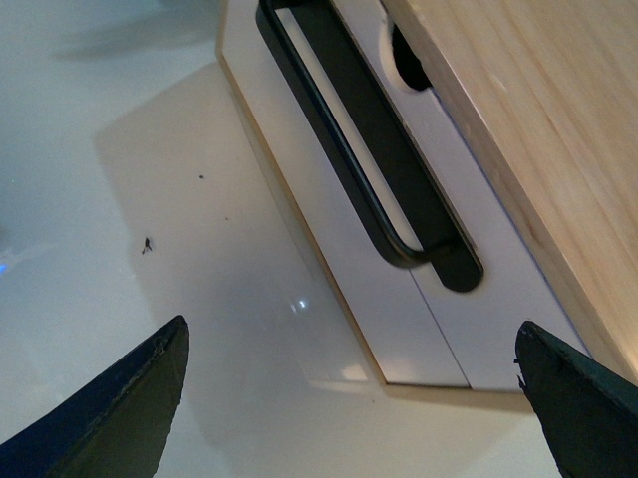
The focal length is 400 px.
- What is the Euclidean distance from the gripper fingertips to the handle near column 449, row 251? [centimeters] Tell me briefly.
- 10.2 cm in a straight line.
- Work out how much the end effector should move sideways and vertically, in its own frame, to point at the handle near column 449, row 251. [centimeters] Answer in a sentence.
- The gripper should go 5.2 cm right and 2.6 cm down.
